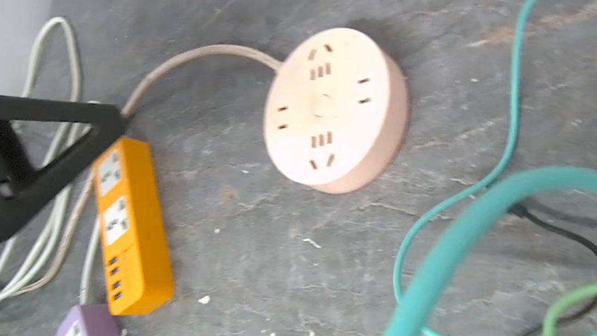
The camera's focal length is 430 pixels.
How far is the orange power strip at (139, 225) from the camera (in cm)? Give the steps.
Physical size ~ 5.8 cm
Endpoints: (100, 229), (163, 223)
Size in the image = sqrt((163 - 100)**2 + (229 - 223)**2) = 63 px
Distance from the camera = focal length * physical size / size in the image = 430 * 5.8 / 63 = 39.6 cm
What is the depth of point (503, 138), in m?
0.239
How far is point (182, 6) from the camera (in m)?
0.448
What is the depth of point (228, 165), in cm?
36.4
